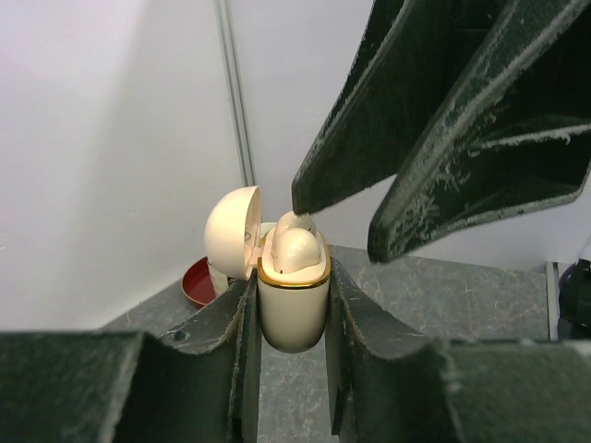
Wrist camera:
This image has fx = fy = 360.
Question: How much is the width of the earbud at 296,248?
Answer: I'd estimate 1.6 centimeters.

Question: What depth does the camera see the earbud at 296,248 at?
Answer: 11.6 centimeters from the camera.

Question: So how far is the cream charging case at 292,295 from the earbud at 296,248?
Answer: Straight line: 1.5 centimeters.

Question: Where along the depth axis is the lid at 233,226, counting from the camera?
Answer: Approximately 11.9 centimeters.

